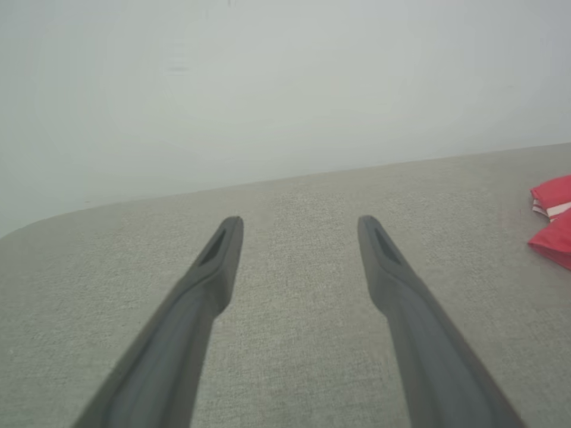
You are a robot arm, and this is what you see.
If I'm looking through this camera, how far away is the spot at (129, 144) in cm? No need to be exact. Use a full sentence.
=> The distance between the lens and the spot at (129, 144) is 58cm.
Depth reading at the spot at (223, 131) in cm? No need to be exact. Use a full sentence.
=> From the look of it, the spot at (223, 131) is 57cm from the camera.
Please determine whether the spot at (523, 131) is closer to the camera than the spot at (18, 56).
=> No.
